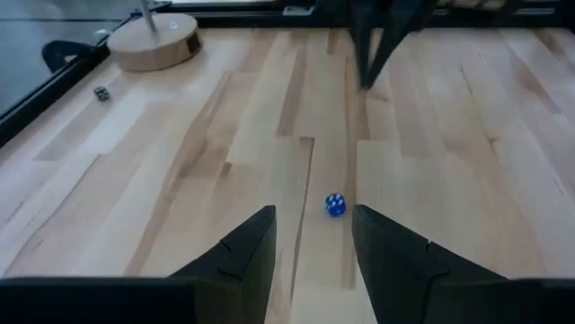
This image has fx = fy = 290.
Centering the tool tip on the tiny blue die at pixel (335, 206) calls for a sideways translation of 27 millimetres to the right.
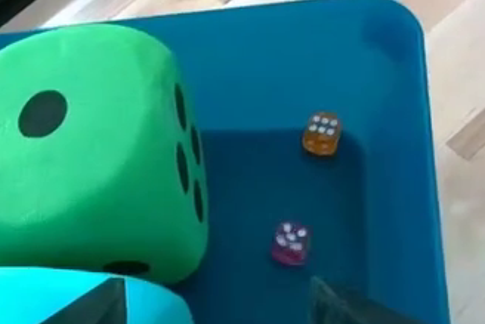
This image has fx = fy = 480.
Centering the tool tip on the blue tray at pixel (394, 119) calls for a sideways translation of 69 millimetres to the right.
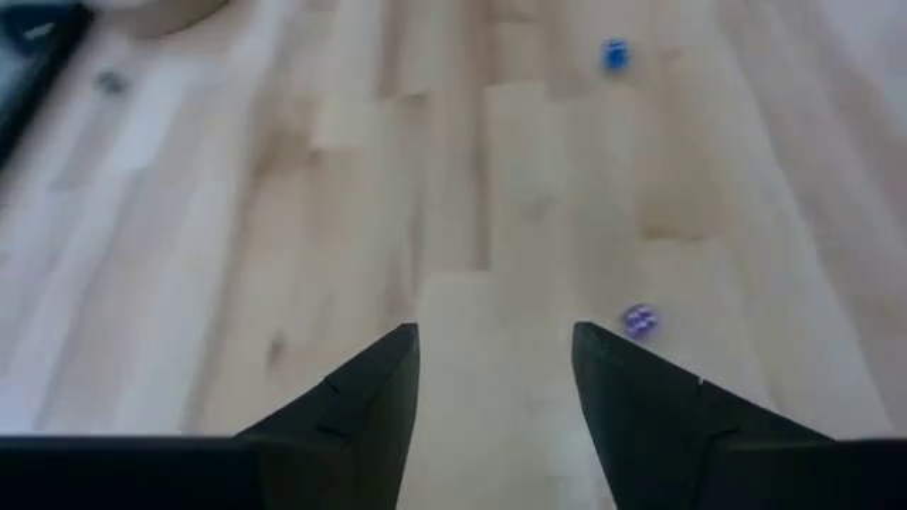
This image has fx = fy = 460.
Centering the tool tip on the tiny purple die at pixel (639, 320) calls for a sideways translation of 84 millimetres to the right.
